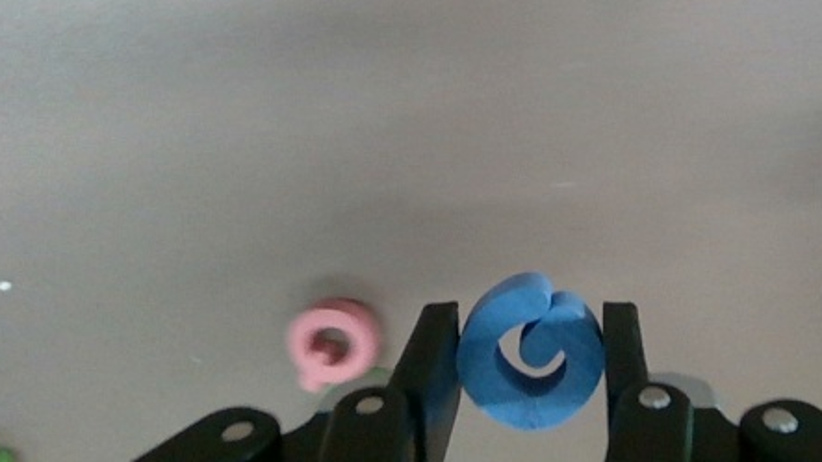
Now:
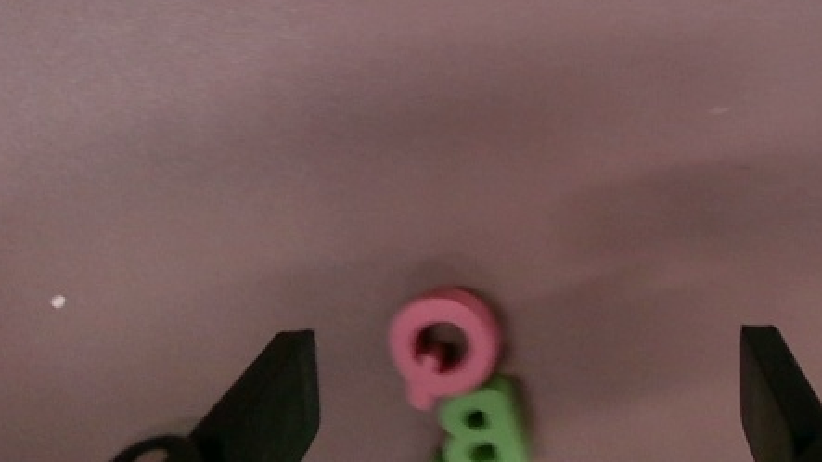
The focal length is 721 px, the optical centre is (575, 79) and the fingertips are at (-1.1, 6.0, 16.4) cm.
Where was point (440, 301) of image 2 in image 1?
[327, 311]
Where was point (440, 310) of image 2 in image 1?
[328, 318]
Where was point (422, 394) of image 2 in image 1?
[313, 381]
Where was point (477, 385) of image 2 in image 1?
[359, 375]
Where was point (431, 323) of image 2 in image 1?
[320, 328]
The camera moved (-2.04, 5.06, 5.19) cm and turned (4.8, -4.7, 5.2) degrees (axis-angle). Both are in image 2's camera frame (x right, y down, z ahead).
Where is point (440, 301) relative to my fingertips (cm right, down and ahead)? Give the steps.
Match in image 1: (327, 311)
Lens distortion: small
With the camera's turn undone = (327, 311) rotated by (-4.8, 4.7, -5.2) degrees = (409, 393)
Parallax in y = 393 - 301 = 92 px
Pixels from centre = 393 - 79 = 314 px
Depth = (focal length * move down - pixels from centre * move ahead) / parallax = (721 * 5.06 - 314 * 5.19) / 92 = (3648.26 - 1629.66) / 92 = 2018.6 / 92 = 21.9 cm
Right of the camera = (x - centre x) * depth / focal length = (440 - 575) * 21.9 / 721 = -4.1 cm
Down from the camera = (y - centre y) * depth / focal length = (301 - 79) * 21.9 / 721 = 6.7 cm
Offset = (right, down, depth) - fingertips = (-4.1, 6.7, 21.9) - (-1.1, 6.0, 16.4) = (-3.0, 0.7, 5.5) cm
Between the fingers? no
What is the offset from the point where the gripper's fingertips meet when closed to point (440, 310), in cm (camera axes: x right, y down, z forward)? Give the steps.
Match in image 1: (328, 318)
Lens distortion: small
With the camera's turn undone = (328, 318) rotated by (-4.8, 4.7, -5.2) degrees = (411, 400)
Parallax in y = 400 - 310 = 90 px
Pixels from centre = 400 - 79 = 321 px
Depth = (focal length * move down - pixels from centre * move ahead) / parallax = (721 * 5.06 - 321 * 5.19) / 90 = (3648.26 - 1665.99) / 90 = 1982.27 / 90 = 22.0 cm
Right of the camera = (x - centre x) * depth / focal length = (440 - 575) * 22.0 / 721 = -4.1 cm
Down from the camera = (y - centre y) * depth / focal length = (310 - 79) * 22.0 / 721 = 7.0 cm
Offset = (right, down, depth) - fingertips = (-4.1, 7.0, 22.0) - (-1.1, 6.0, 16.4) = (-3.0, 1.0, 5.6) cm
Between the fingers? no
